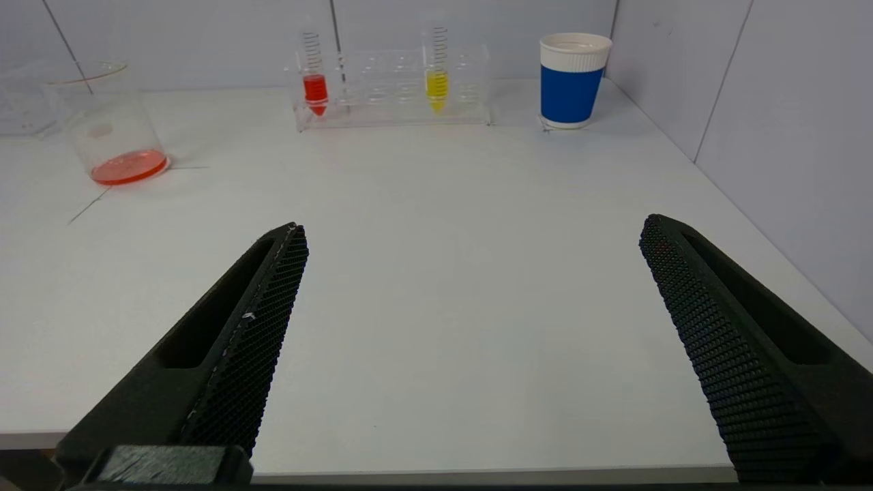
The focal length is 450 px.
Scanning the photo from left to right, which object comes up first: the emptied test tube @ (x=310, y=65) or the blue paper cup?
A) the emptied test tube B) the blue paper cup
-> A
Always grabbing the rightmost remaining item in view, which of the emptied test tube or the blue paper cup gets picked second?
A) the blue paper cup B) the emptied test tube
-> B
